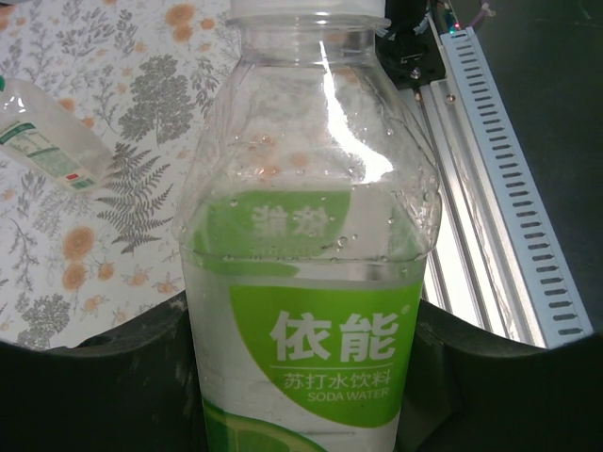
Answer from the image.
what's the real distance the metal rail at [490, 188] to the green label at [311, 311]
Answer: roughly 0.363 m
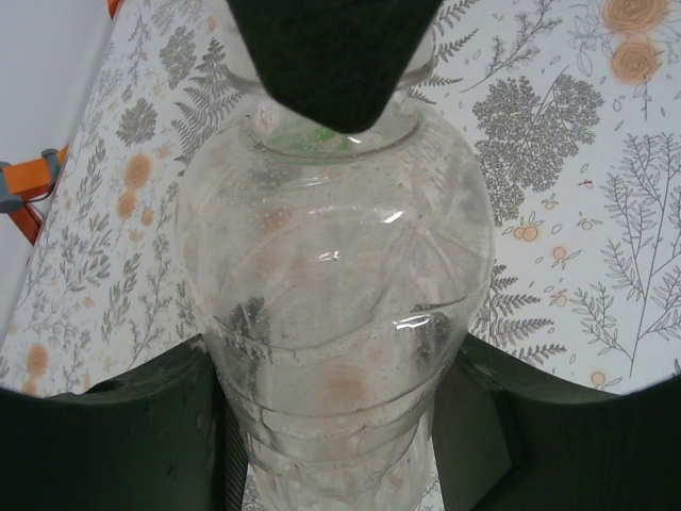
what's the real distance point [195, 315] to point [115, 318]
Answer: roughly 0.114 m
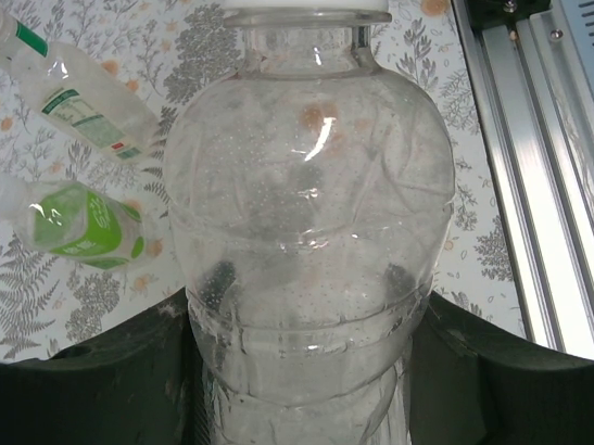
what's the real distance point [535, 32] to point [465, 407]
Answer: roughly 0.421 m
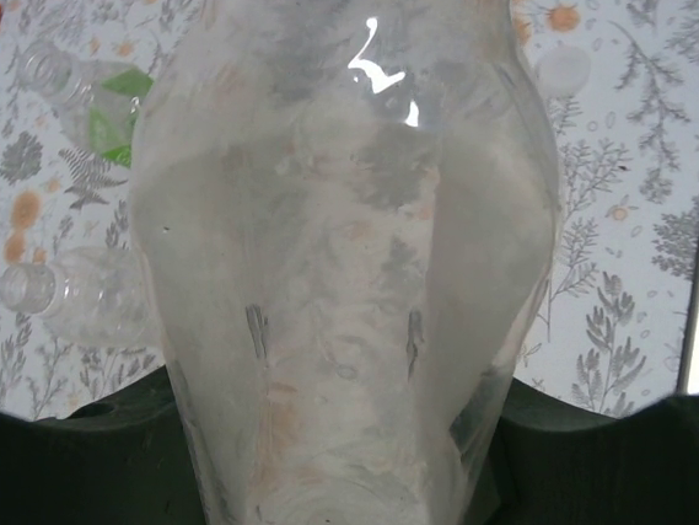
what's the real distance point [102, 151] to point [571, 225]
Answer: roughly 0.323 m
